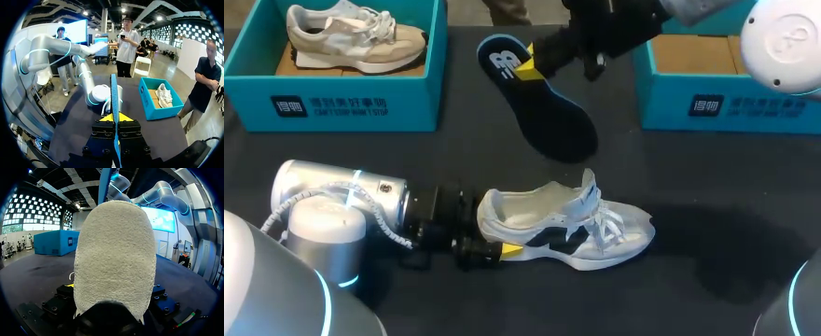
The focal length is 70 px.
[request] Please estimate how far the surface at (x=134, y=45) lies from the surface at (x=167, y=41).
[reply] about 6.78m
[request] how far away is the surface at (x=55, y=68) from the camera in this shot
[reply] about 2.13m
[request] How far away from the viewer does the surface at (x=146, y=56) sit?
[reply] about 3.79m
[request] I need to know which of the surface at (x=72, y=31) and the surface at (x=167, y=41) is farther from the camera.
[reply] the surface at (x=167, y=41)
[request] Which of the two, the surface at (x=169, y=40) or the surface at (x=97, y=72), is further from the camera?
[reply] the surface at (x=169, y=40)
